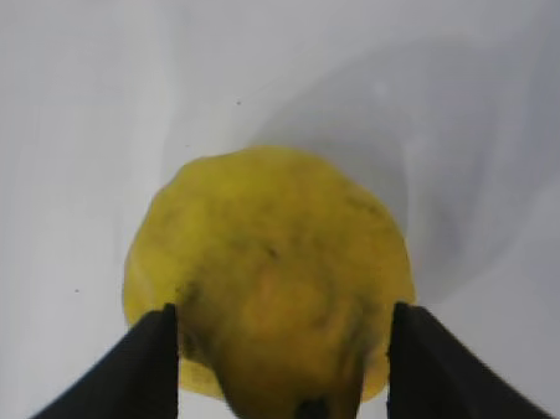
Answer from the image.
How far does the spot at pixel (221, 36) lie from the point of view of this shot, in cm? ~18.8 cm.
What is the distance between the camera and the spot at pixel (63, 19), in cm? ~19.2 cm.
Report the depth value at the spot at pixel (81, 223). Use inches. ~7.6 in.
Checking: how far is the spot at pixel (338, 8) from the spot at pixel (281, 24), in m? ~0.018 m.
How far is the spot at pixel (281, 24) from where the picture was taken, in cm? ~18.6 cm.
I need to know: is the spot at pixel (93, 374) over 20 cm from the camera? Nope.
